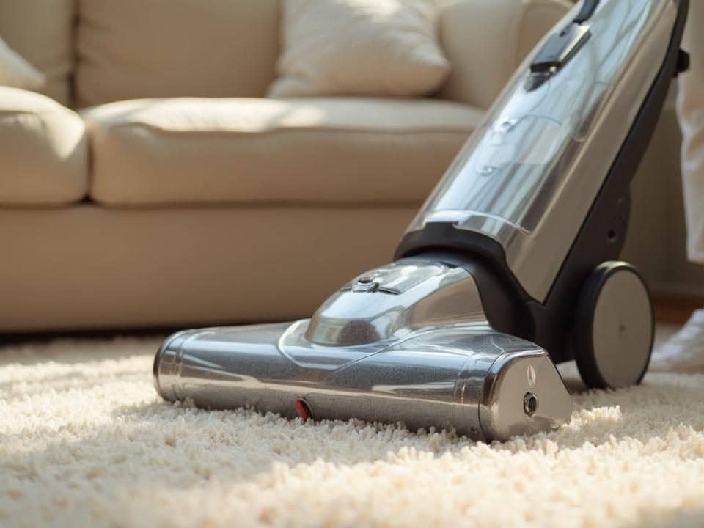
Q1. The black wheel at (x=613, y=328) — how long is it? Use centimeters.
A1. Somewhere around 10.5 cm.

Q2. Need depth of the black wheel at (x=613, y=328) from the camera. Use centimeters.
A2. Roughly 129.5 cm from the viewpoint.

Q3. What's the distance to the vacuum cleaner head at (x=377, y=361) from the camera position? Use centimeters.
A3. Approximately 113.9 cm.

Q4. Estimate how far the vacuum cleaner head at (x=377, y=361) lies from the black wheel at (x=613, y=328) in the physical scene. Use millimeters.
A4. Best guess: 253 mm.

